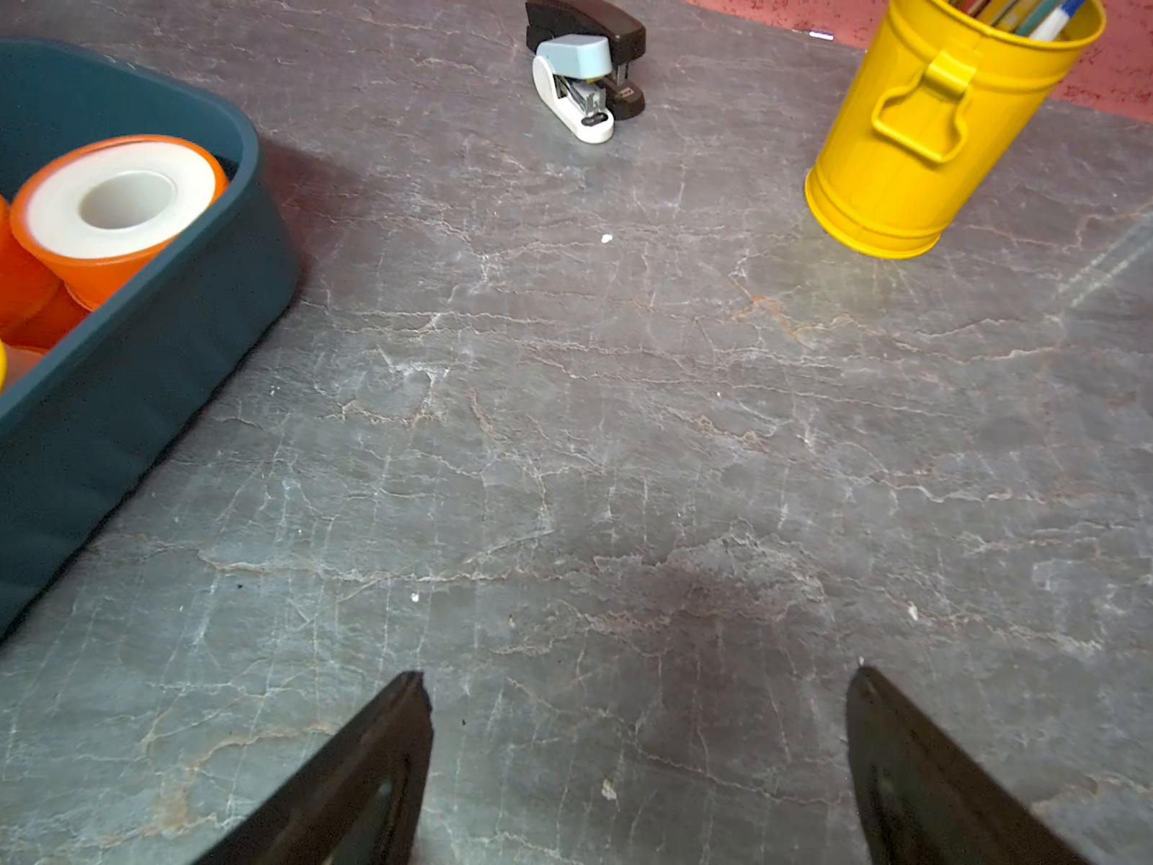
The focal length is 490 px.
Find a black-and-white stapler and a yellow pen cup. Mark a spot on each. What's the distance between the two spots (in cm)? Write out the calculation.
Black-and-white stapler: at (584, 83), depth ≈ 30.8 cm
Yellow pen cup: at (920, 134), depth ≈ 24.0 cm
Difference in the image plane ≈ 18.5 cm
Depth difference = 30.8 − 24.0 = 6.8 cm
Total distance = √(difference in the image plane² + depth difference²) = √(18.5² + 6.8²) = 19.7 cm
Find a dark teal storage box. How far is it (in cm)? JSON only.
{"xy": [99, 419], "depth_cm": 16.4}
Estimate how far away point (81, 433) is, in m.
0.160
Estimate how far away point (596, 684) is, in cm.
18.1
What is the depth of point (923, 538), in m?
0.221
